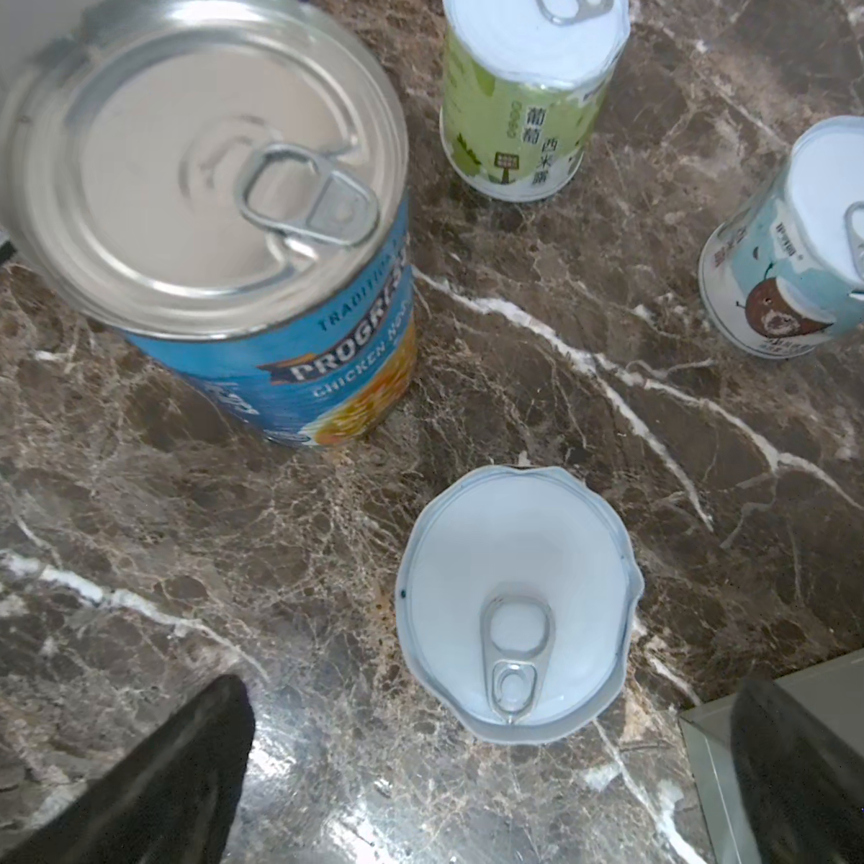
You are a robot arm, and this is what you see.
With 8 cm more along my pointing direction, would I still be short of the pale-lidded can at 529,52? Yes.
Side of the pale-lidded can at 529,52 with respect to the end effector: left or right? Right.
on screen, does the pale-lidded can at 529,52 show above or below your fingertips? Above.
